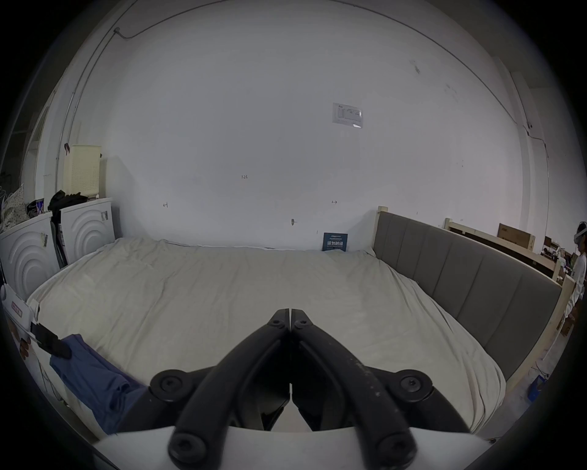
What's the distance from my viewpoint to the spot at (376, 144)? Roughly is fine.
Around 106 centimetres.
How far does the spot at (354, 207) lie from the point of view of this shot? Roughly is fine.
Close to 117 centimetres.
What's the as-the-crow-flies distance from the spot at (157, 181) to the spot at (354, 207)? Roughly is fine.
Roughly 150 centimetres in a straight line.
